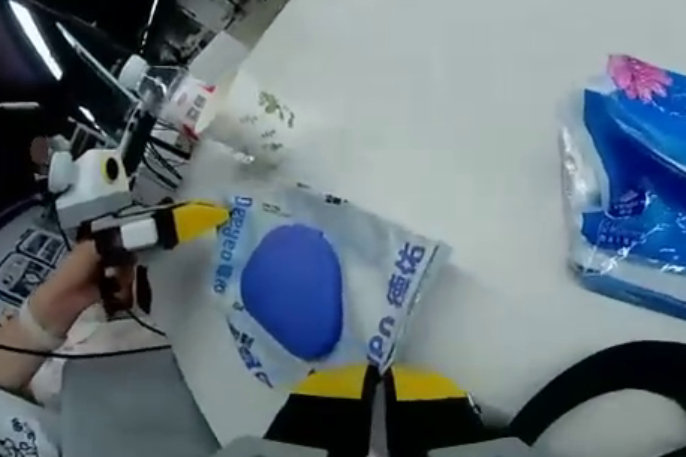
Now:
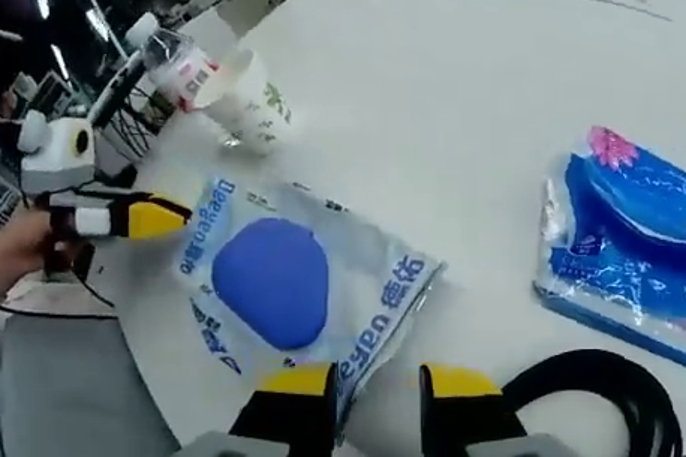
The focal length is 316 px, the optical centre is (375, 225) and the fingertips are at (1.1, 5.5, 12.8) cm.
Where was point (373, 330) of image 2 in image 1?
[381, 335]
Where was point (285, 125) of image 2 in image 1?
[289, 129]
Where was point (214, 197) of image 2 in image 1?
[235, 214]
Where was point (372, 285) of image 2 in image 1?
[377, 282]
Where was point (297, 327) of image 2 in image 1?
[315, 335]
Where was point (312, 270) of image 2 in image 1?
[325, 272]
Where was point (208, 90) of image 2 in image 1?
[207, 113]
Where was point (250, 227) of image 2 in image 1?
[268, 236]
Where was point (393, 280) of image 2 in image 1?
[396, 274]
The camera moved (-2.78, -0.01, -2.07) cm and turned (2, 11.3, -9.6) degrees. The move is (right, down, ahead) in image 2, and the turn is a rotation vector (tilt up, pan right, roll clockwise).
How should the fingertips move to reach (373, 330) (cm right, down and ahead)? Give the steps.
Match in image 1: (381, 335)
Lens distortion: small
With the camera's turn undone = (381, 335) rotated by (-2, -11.3, 9.6) degrees = (298, 344)
Parallax in x = 298 - 373 = -75 px
Pixels from centre = 298 - 375 = -77 px
Depth = (focal length * move right - pixels from centre * move ahead) / parallax = (316 * (-2.78) - (-77) * (-2.07)) / (-75) = (-878.48 - 159.39) / (-75) = -1037.87 / (-75) = 13.8 cm
Right of the camera: about -0.1 cm
Down from the camera: about 4.8 cm
From the fingertips = (right, down, depth) - fingertips = (-0.1, 4.8, 13.8) - (1.1, 5.5, 12.8) = (-1.2, -0.7, 1.0) cm
Between the fingers? maybe
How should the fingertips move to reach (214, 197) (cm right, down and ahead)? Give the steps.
Match in image 1: (235, 214)
Lens distortion: too large to triangulate
Estimated depth: about 24.5 cm
Right of the camera: about -13.8 cm
Down from the camera: about -2.5 cm
From the fingertips = (right, down, depth) - fingertips = (-13.8, -2.5, 24.5) - (1.1, 5.5, 12.8) = (-14.9, -8.0, 11.7) cm
Between the fingers? no
